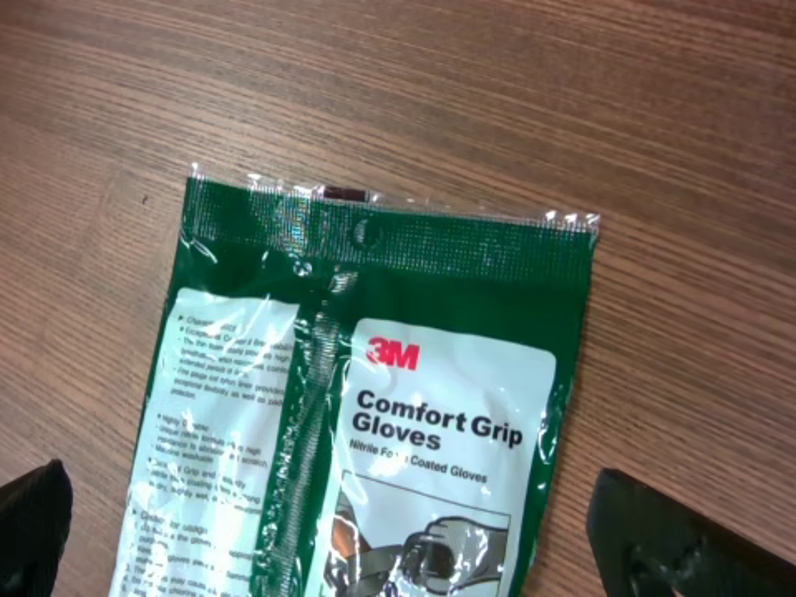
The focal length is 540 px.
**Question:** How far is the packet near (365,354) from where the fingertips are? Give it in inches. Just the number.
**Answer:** 3.0

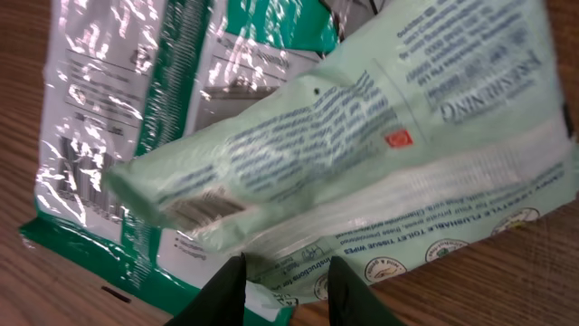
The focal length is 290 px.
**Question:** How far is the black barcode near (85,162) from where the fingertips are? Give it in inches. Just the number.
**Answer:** 4.1

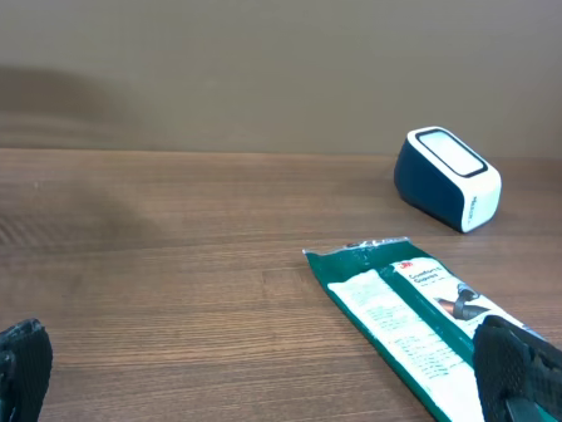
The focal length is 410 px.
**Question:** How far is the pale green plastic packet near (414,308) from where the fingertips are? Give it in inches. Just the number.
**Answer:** 11.3

